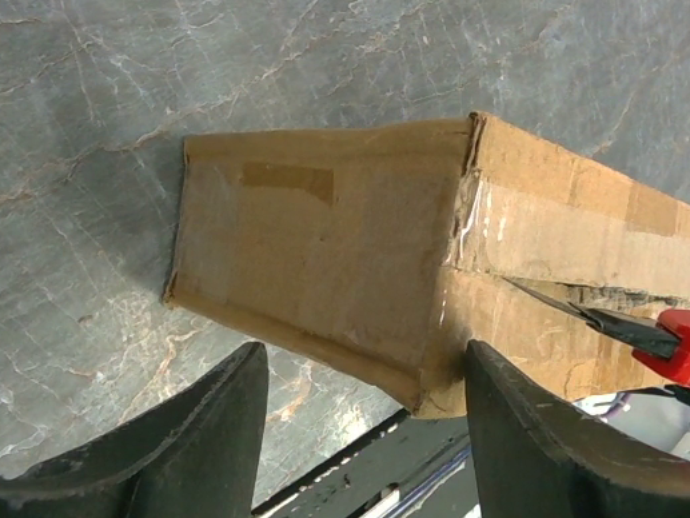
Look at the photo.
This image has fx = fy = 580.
Point 154,102 sits 25.3 centimetres from the camera.
The distance between the lens and point 215,207 is 23.3 centimetres.
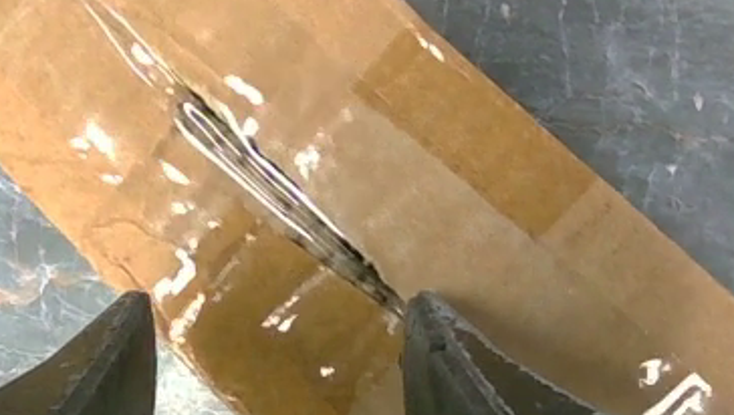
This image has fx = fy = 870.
Point 686,212 sits 30.6 centimetres from the camera.
The distance between the lens and point 263,262 is 16.2 centimetres.
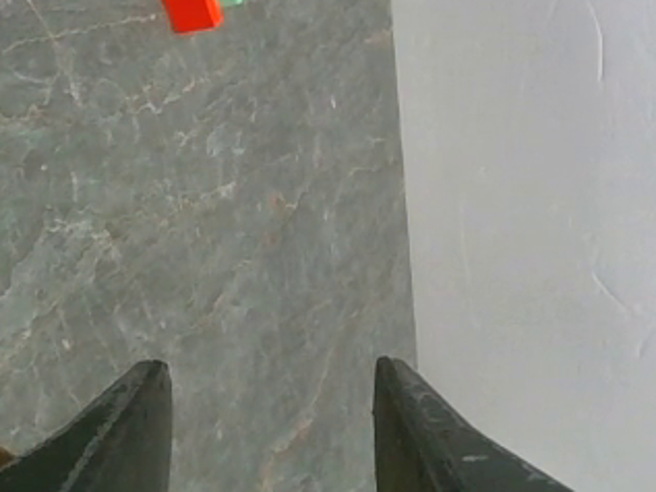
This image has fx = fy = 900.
Point 578,226 sits 77.5 centimetres from the camera.
The distance between the lens and point 110,298 is 40.0 centimetres.
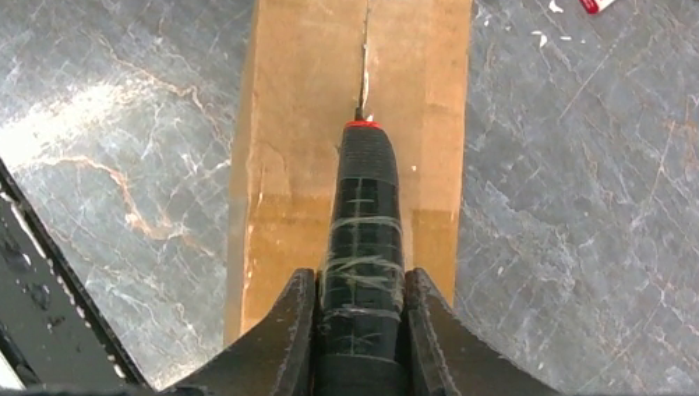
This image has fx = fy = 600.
Point 535,268 sits 40.5 centimetres from the camera.
The distance between the lens and point 613,322 is 41.7 centimetres.
